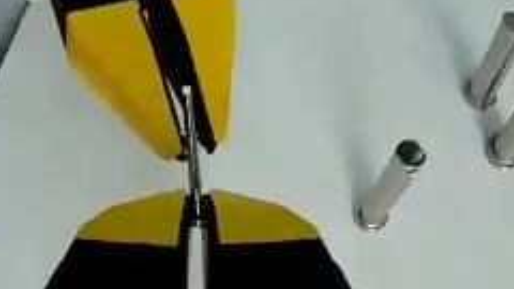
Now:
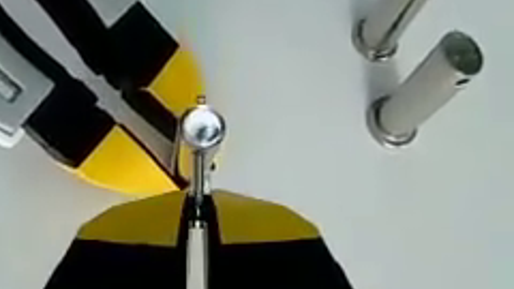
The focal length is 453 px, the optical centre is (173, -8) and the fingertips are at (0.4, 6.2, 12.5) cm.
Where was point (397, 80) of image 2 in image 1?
[502, 121]
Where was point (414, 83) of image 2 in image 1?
out of view
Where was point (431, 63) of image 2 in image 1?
out of view
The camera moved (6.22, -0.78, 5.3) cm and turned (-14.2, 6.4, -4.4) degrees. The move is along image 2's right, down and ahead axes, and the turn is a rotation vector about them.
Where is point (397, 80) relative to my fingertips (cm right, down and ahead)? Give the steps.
Match in image 1: (502, 121)
Lens distortion: too large to triangulate
Depth ≈ 20.5 cm
Right of the camera ≈ 11.2 cm
Down from the camera ≈ 4.4 cm
From the fingertips = (right, down, depth) - fingertips = (11.2, 4.4, 20.5) - (0.4, 6.2, 12.5) = (10.8, -1.8, 8.0) cm
Is that point where the fingertips would close? no
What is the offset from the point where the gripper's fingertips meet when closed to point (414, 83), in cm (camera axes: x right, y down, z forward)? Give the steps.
Match in image 1: out of view, so can't triangulate
Depth ≈ 16.0 cm
Right of the camera ≈ 9.6 cm
Down from the camera ≈ 3.6 cm
From the fingertips = (right, down, depth) - fingertips = (9.6, 3.6, 16.0) - (0.4, 6.2, 12.5) = (9.2, -2.6, 3.5) cm
Is that point where the fingertips would close? no
